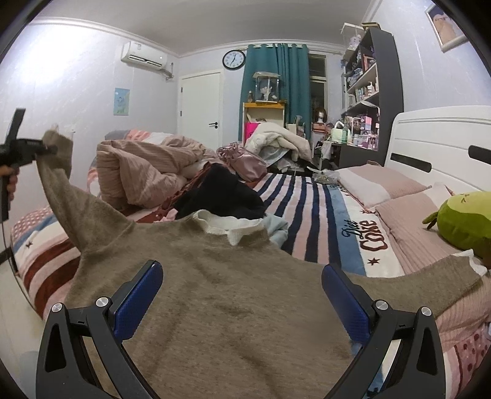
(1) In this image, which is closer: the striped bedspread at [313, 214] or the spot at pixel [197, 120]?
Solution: The striped bedspread at [313, 214]
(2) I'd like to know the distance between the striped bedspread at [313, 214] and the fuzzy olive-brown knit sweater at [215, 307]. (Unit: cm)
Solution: Approx. 54.7cm
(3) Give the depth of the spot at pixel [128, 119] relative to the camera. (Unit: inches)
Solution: Approx. 86.1in
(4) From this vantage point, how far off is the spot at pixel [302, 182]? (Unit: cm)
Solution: Approx. 117.7cm
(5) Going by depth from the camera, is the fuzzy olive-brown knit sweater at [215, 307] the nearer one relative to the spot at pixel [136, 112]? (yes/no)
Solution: Yes
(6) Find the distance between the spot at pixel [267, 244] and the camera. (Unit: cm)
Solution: Approx. 42.0cm
